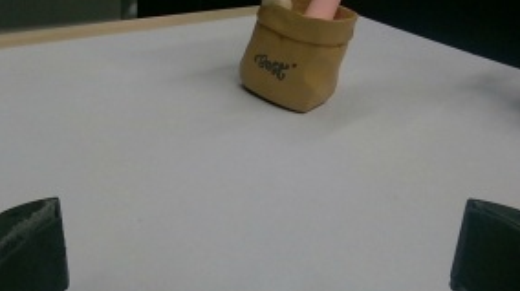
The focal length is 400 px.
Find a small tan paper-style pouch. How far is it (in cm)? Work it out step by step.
Location: (297, 46)
Edges: (251, 36), (340, 66)
Apparent size = √((340 - 251)² + (66 - 36)²) = 94 px
True size ≈ 7.5 cm
Distance from the camera = focal length × true size / apparent size = 400 × 7.5 / 94 = 31.9 cm
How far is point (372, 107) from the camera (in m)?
0.37
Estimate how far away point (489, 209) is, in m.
0.08
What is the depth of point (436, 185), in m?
0.27
